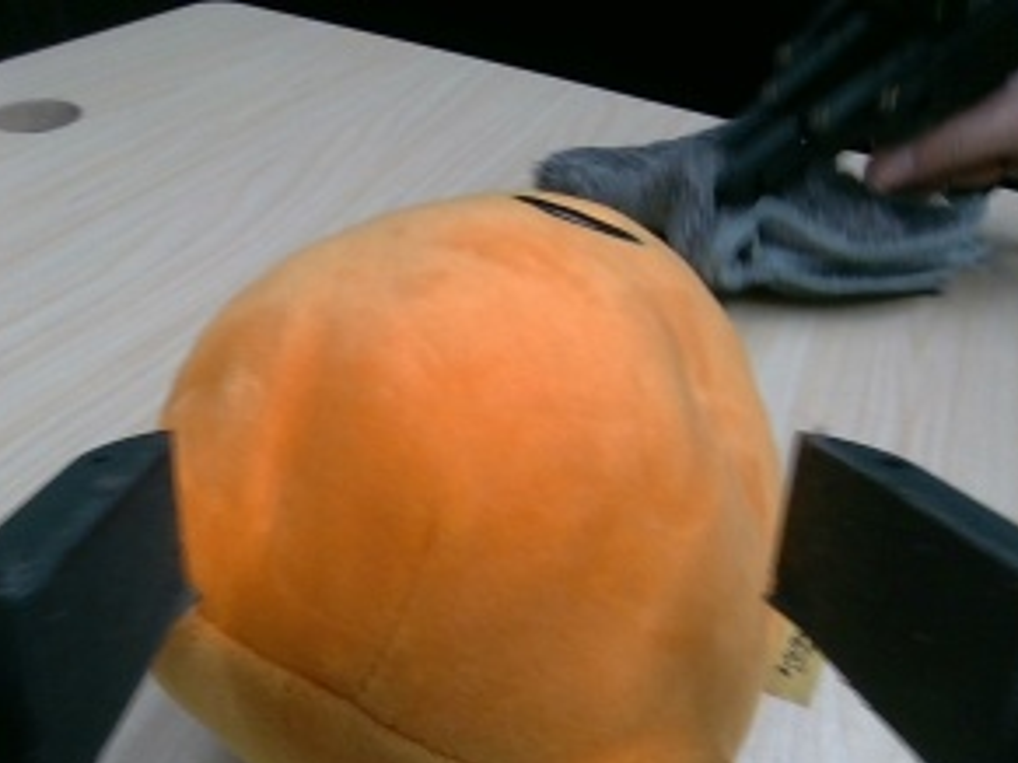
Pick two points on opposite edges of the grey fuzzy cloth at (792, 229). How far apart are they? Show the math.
Real size ~ 18.7 cm
Edges: (541, 165), (958, 272)
Size in pixels = sqrt((958 - 541)**2 + (272 - 165)**2) = 431 px
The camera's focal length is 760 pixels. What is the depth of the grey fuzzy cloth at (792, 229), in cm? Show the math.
Distance from the camera = focal length * real size / size in pixels = 760 * 18.7 / 431 = 33.0 cm
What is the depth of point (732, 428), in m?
0.119
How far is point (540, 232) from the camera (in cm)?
12.9
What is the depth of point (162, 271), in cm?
31.3
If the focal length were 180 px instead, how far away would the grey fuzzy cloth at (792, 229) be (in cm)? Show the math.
Distance from the camera = focal length * real size / size in pixels = 180 * 18.7 / 431 = 7.8 cm
